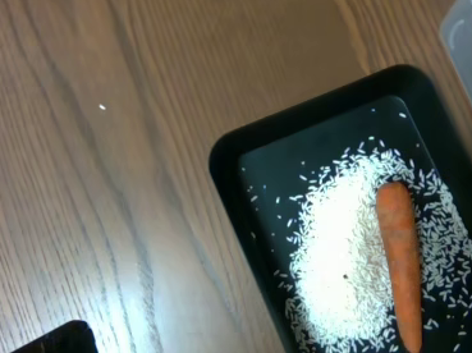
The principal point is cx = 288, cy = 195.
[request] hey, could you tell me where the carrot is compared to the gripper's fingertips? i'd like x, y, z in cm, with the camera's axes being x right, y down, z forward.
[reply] (8.4, -2.3, 23.0)
